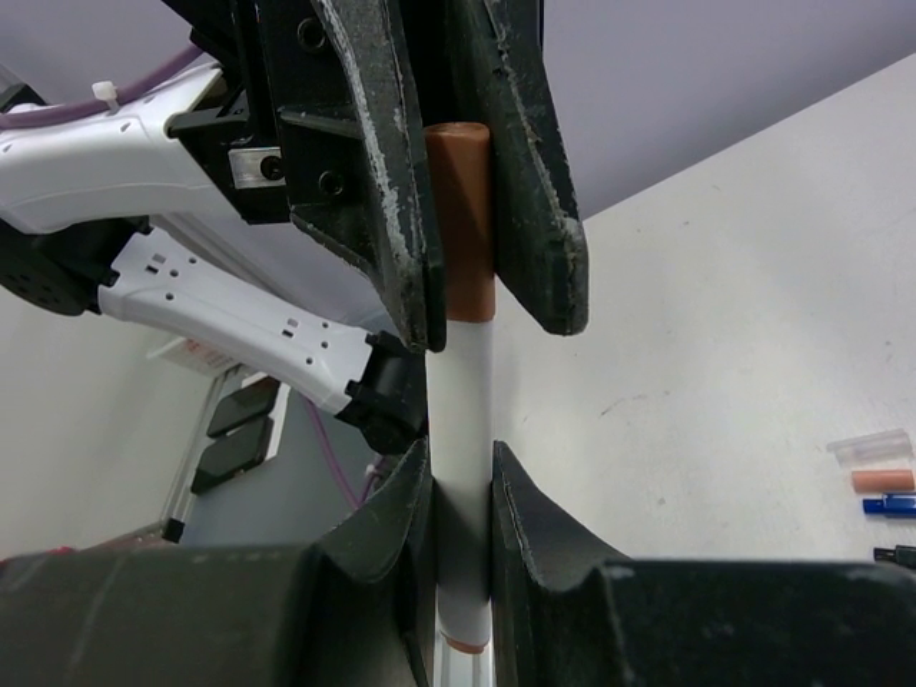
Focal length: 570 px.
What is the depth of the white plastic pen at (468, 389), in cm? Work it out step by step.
Real span ~ 1.1 cm
Opposite edges: (428, 389), (491, 389)
Apparent span = 491 - 428 = 63 px
Depth = focal length * real span / apparent span = 570 * 1.1 / 63 = 10.0 cm
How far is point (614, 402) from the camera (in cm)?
48.6
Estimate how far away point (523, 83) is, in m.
0.07
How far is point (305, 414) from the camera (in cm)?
75.5
